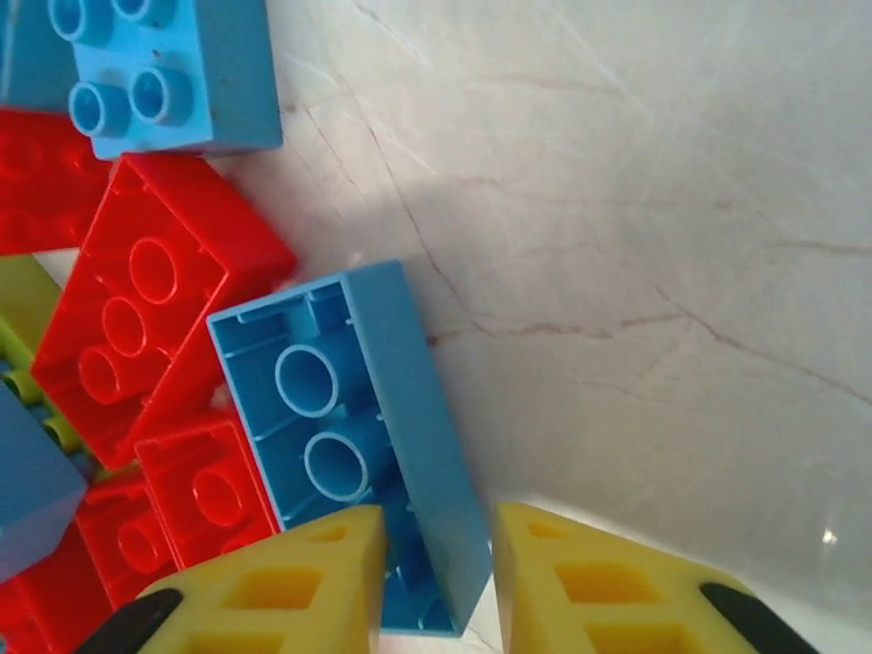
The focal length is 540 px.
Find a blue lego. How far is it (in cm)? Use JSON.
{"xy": [324, 357], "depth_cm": 8.5}
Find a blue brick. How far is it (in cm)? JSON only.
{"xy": [41, 484], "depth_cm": 12.5}
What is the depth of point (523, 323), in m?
0.10
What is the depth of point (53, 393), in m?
0.12
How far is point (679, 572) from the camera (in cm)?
6.5
